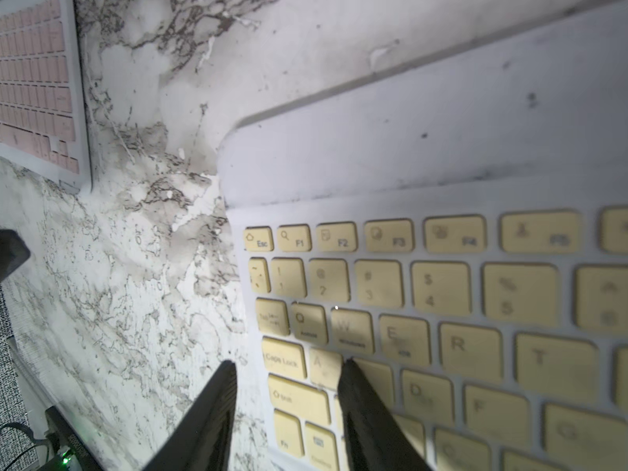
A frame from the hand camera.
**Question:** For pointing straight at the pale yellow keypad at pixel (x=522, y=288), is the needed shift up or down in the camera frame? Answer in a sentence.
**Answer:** In the camera picture, the jaws need to travel toward the pale yellow keypad at pixel (x=522, y=288) by going up.

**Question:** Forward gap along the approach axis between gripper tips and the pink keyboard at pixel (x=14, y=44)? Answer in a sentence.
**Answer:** The approach depth from the fingertips to the pink keyboard at pixel (x=14, y=44) is about 182 millimeters.

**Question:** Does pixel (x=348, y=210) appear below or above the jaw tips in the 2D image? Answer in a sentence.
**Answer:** In the 2D image, pixel (x=348, y=210) is above the jaw tips.

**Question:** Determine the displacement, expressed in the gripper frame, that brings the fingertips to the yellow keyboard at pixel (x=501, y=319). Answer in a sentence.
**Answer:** Using the gripper's own axes, the move from the fingertips to the yellow keyboard at pixel (x=501, y=319) is 56 millimeters right, 36 millimeters up and 9 millimeters back.

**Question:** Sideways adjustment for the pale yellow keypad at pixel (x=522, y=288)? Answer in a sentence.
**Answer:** For the fingers to line up with the pale yellow keypad at pixel (x=522, y=288), the hand should shift 59 millimeters right.

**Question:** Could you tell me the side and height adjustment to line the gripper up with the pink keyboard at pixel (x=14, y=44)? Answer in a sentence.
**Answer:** In the wrist camera view, aligning the jaws with the pink keyboard at pixel (x=14, y=44) takes a move of 219 millimeters left and 117 millimeters up.

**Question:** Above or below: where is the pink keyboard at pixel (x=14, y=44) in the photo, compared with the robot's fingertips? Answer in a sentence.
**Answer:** In the photo, the pink keyboard at pixel (x=14, y=44) is above the robot's fingertips.

